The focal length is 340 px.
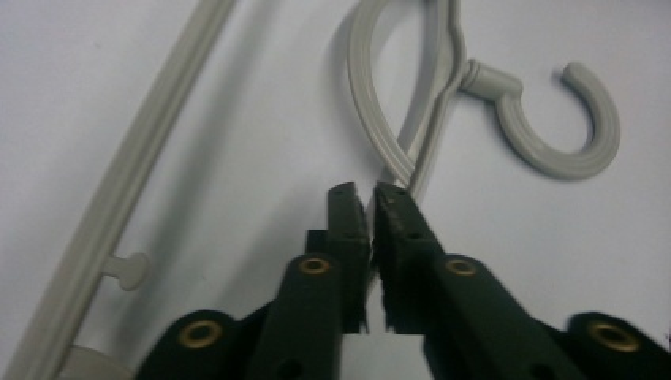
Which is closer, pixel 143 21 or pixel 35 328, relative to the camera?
pixel 35 328

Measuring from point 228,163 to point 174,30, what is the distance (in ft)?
0.224

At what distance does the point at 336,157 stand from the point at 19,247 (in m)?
0.112

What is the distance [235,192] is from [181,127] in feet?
0.114

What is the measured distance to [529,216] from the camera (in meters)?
0.145

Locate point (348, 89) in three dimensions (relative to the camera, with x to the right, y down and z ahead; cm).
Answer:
(0.6, -4.5, 15.3)

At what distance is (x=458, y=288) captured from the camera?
2.49 inches

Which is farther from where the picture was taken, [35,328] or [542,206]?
[542,206]

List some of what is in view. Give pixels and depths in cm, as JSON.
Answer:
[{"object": "hook", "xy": [553, 163], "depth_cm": 15.4}]

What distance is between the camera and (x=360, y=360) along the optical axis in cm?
11.6

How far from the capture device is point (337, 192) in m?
0.102

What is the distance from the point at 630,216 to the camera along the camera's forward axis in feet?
0.504

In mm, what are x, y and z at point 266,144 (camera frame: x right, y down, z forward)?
(-28, -18, 138)

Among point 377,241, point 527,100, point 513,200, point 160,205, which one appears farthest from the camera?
point 527,100

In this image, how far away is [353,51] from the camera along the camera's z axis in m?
0.156

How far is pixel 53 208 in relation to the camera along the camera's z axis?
117 mm

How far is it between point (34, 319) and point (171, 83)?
0.309ft

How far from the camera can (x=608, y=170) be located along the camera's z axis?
0.160m
